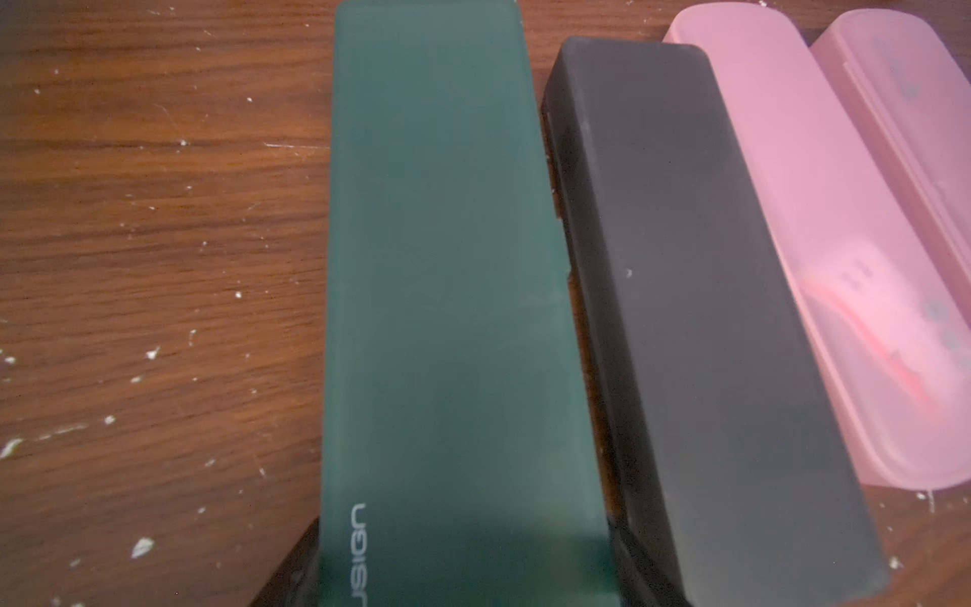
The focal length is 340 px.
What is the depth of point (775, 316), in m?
0.119
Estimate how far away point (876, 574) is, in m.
0.100
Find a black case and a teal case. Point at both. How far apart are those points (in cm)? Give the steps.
Black case: pixel (750, 519), depth ≈ 9.9 cm
Teal case: pixel (463, 515), depth ≈ 8.3 cm
Difference across the image ≈ 8.3 cm
Depth difference = 9.9 − 8.3 = 1.6 cm
Distance = √(difference across the image² + depth difference²) = √(8.3² + 1.6²) = 8.5 cm
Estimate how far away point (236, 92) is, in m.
0.139
